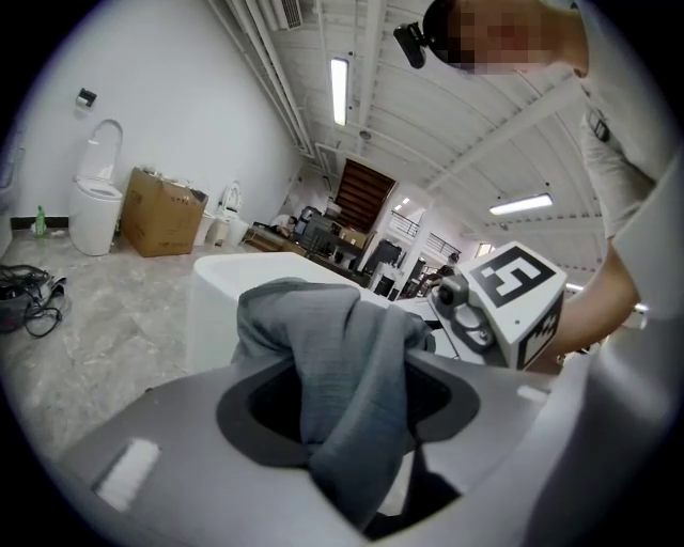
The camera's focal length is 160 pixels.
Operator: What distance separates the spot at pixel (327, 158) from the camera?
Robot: approximately 3.64 m
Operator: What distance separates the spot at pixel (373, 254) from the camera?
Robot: approximately 3.61 m
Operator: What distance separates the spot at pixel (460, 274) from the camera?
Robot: approximately 0.12 m
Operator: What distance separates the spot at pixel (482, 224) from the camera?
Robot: approximately 3.27 m
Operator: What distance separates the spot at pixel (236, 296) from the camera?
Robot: approximately 0.27 m
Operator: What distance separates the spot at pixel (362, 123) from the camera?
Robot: approximately 2.00 m
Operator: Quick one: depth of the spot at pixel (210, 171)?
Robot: approximately 1.65 m
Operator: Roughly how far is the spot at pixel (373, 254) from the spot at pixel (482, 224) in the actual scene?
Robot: approximately 2.96 m
